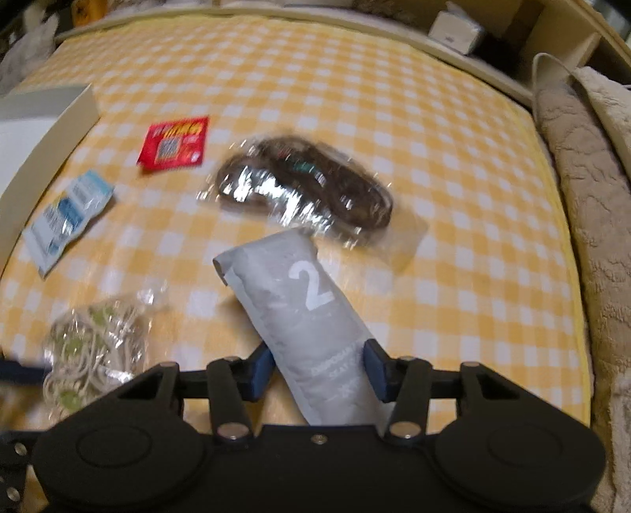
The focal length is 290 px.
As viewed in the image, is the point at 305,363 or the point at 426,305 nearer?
the point at 305,363

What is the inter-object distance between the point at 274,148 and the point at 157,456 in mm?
220

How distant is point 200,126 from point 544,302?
1.268 feet

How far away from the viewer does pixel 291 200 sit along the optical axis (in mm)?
216

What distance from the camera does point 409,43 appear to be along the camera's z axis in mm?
399

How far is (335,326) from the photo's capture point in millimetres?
132

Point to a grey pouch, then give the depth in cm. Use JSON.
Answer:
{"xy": [312, 300], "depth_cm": 13.9}

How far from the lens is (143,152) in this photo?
221mm

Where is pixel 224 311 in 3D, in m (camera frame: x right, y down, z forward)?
(-0.064, 0.025, 0.184)

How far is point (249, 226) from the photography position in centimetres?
21.4

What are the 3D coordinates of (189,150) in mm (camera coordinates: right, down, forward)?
(-121, -112, 230)

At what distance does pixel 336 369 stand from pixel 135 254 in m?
0.17

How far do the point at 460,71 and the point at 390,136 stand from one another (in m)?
0.34

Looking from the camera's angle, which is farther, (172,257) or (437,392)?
(172,257)

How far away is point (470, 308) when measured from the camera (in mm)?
214

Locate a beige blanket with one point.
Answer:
[584,197]

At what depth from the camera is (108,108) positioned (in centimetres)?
24.2

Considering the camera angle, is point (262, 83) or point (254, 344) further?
point (262, 83)

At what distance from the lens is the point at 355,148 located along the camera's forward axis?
0.26 metres

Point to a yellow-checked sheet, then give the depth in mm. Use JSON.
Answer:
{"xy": [394, 118], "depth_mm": 293}
